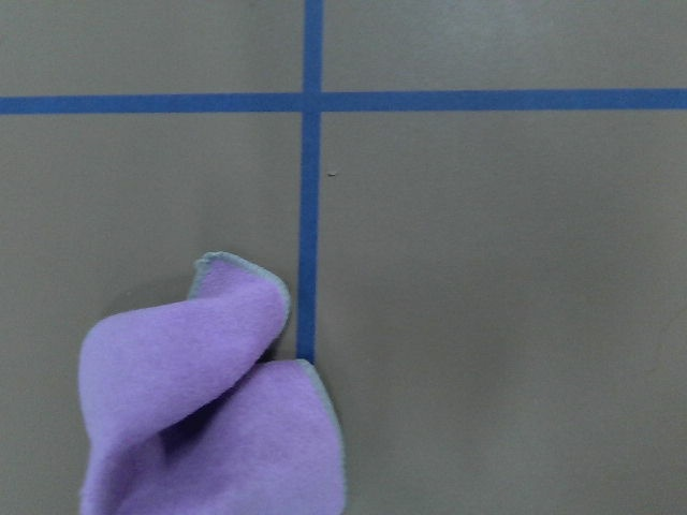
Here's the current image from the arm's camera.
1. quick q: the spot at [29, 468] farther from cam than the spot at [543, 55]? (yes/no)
Yes.
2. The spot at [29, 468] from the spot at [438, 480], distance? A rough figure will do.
About 23 cm.
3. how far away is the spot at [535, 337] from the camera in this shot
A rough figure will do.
About 25 cm.
